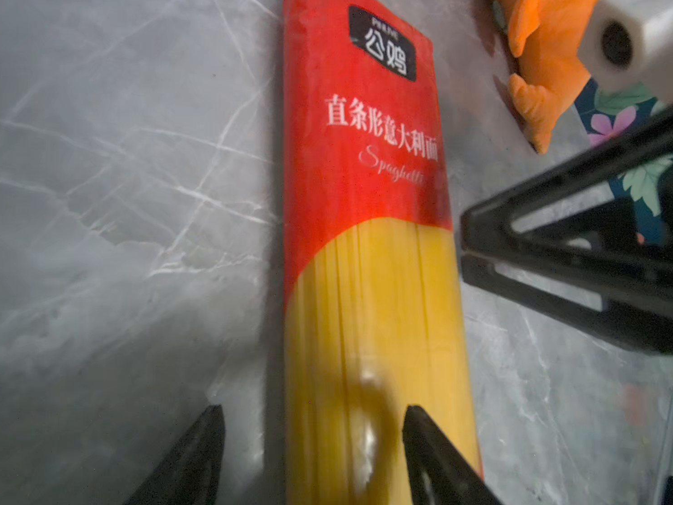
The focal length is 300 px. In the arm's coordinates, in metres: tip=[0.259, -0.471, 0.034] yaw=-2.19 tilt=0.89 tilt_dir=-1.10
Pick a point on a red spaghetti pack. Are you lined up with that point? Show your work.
Red spaghetti pack: pixel (369, 165)
Going straight down, the gripper lands at: (313, 427)
Gap right in the picture ≈ 0.016 m
Gap up in the picture ≈ 0.084 m
Picture right, in the arm's axes = (cos(yaw), sin(yaw)) = (cos(-2.19), sin(-2.19)) = (-0.580, -0.814)
Picture up, in the arm's axes = (-sin(yaw), cos(yaw)) = (0.814, -0.580)
Move = gap right · picture right + gap up · picture up = 0.016 · (-0.580, -0.814) + 0.084 · (0.814, -0.580) = (0.059, -0.062) m
New position = tip + move = (0.259, -0.471) + (0.059, -0.062) = (0.318, -0.533) m
Distance to move = √(0.059² + (-0.062)²) = 0.086 m
Lined up (within 0.02 m)? 0.086 ≥ 0.02, so no
